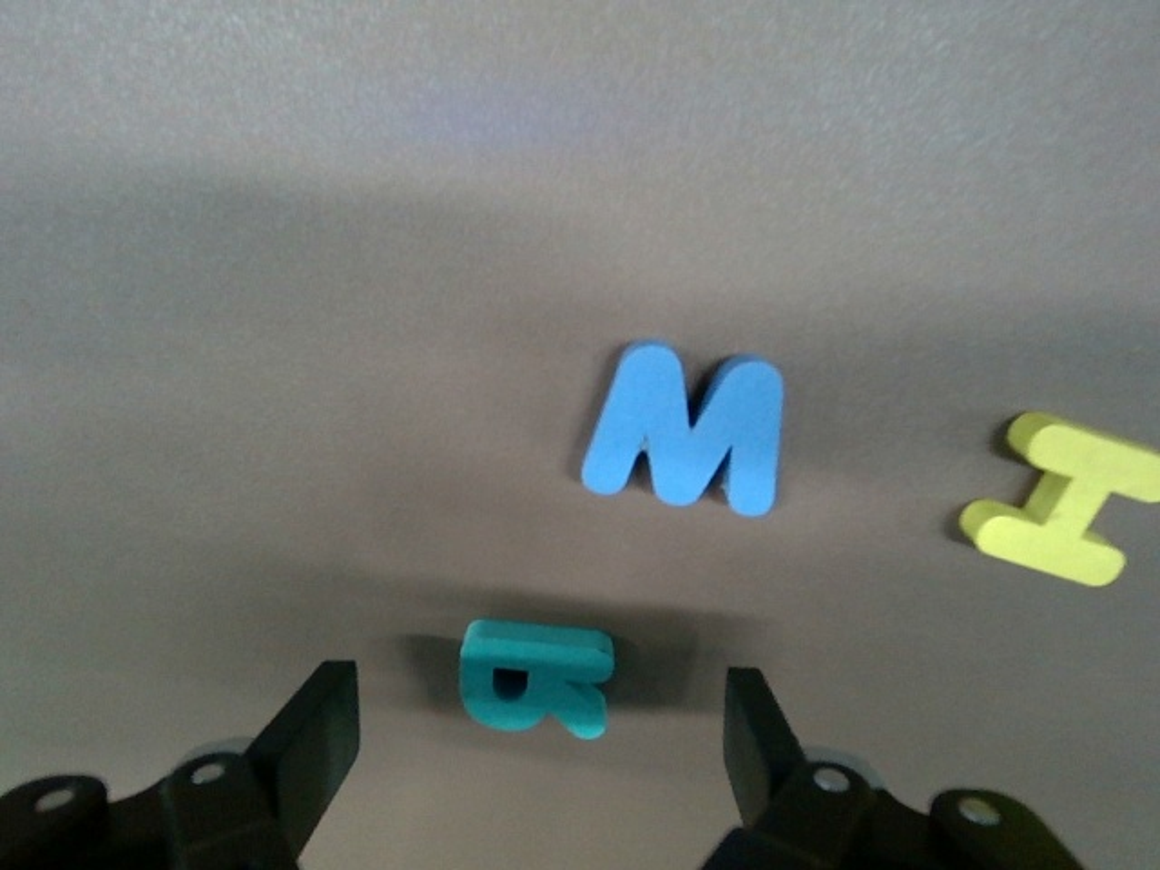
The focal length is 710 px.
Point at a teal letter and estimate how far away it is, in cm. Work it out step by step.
Position in the image: (533, 675)
Opposite edges: (459, 671), (600, 685)
Size in the image = sqrt((600 - 459)**2 + (685 - 671)**2) = 142 px
Actual size ~ 3.3 cm
Depth = focal length * actual size / size in the image = 710 * 3.3 / 142 = 16.5 cm
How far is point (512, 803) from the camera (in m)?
0.18
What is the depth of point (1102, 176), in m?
0.12
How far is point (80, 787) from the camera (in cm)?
10.4
